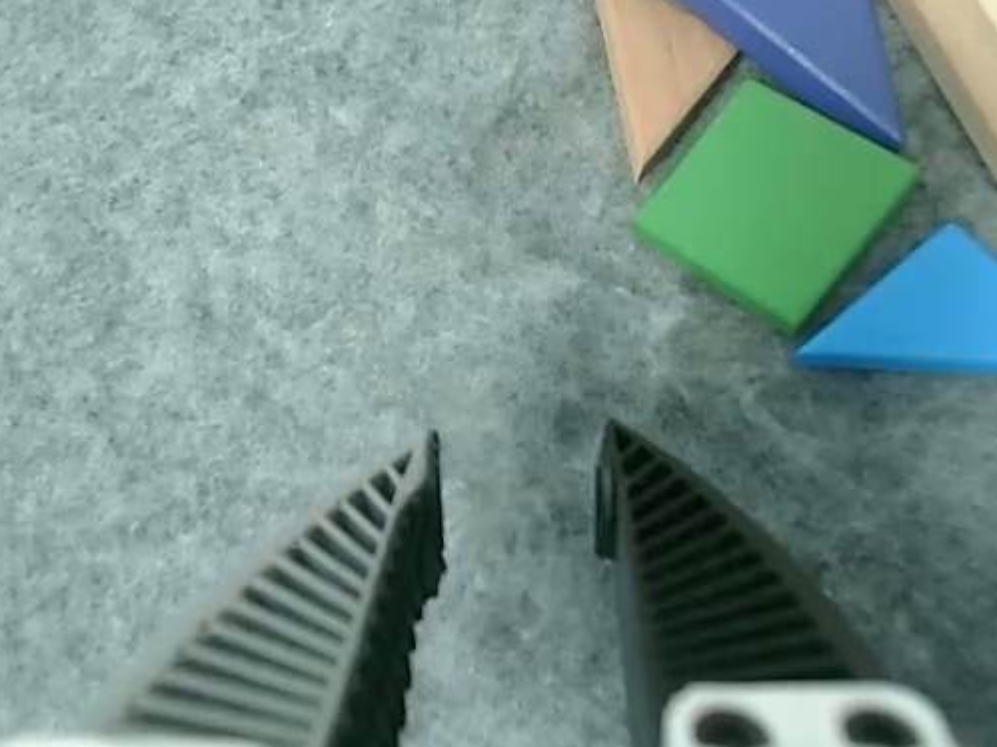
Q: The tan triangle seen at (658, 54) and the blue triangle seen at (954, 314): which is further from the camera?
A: tan triangle
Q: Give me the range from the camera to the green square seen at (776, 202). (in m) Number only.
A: 0.149
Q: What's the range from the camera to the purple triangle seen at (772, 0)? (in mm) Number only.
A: 157
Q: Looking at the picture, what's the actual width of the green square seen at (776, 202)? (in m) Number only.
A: 0.033
